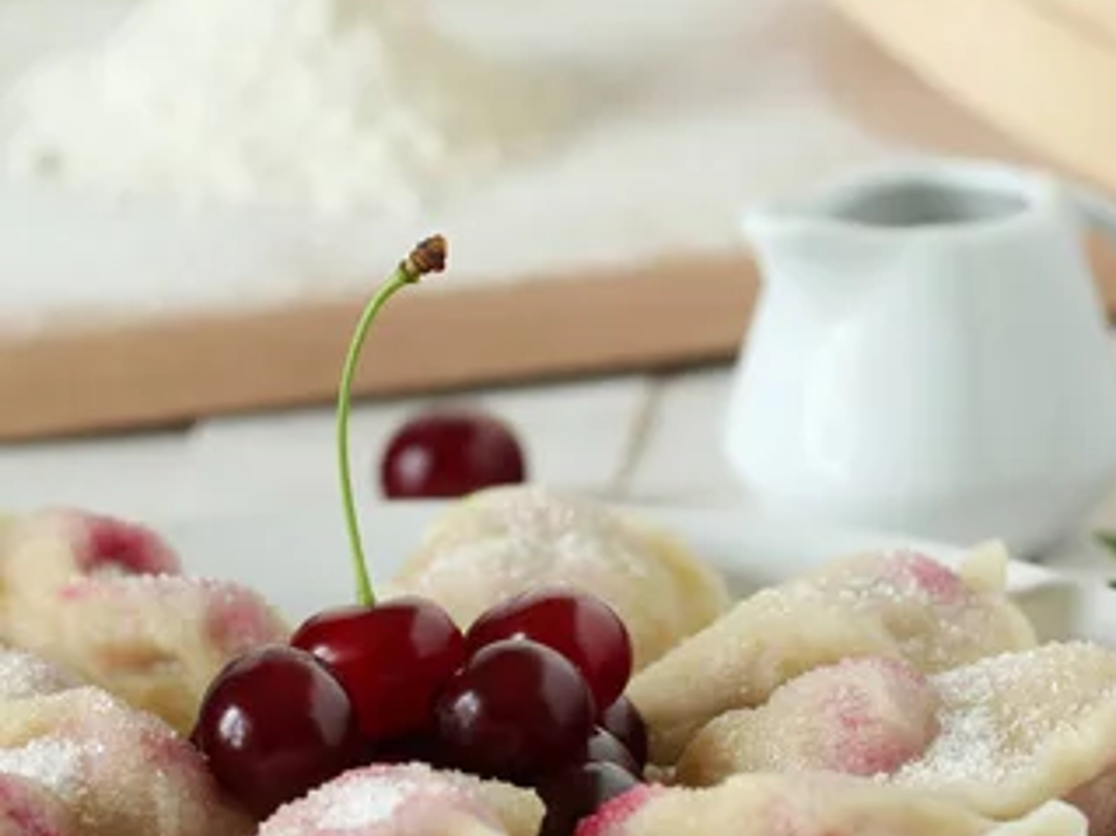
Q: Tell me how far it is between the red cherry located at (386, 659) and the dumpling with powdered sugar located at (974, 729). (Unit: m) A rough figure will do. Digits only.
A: 0.09
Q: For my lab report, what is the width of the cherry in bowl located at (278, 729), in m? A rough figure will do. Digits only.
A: 0.02
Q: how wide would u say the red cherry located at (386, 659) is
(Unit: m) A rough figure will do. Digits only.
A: 0.02
